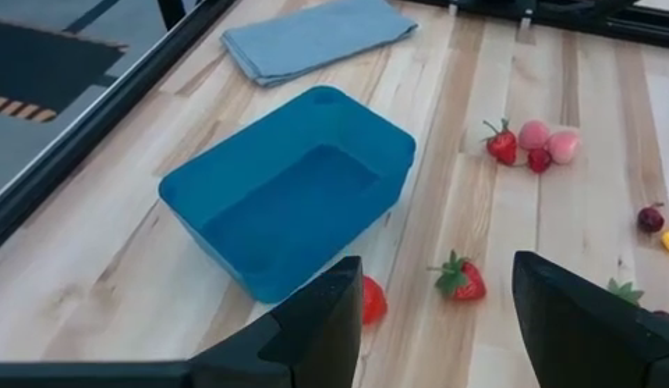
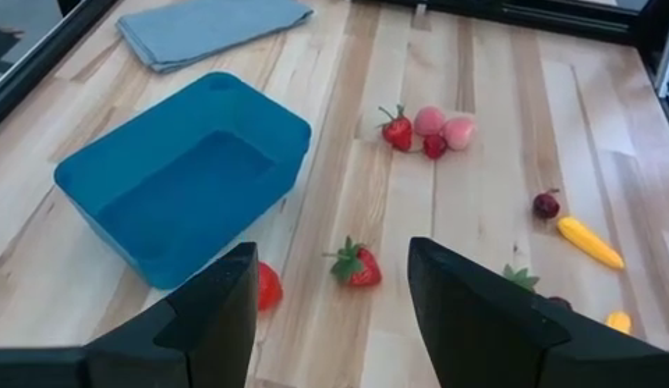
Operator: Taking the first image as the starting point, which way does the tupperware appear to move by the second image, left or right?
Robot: left
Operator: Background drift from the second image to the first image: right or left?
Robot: right
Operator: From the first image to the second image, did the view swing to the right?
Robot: yes
